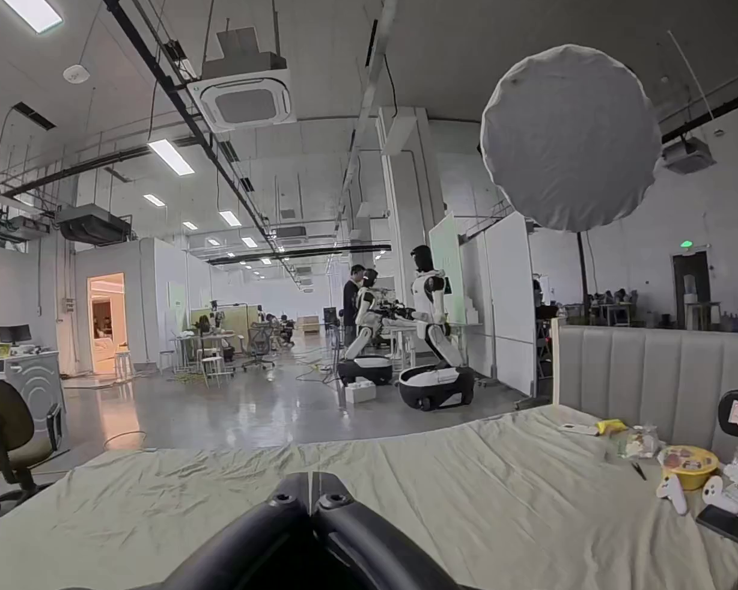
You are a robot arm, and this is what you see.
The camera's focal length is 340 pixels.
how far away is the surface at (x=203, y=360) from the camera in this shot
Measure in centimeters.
546.9cm from the camera.

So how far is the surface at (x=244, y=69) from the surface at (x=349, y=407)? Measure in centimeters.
My estimate is 362.9cm.

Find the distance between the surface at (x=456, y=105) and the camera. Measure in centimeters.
Depth: 668.0cm.

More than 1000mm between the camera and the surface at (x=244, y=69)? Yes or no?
Yes

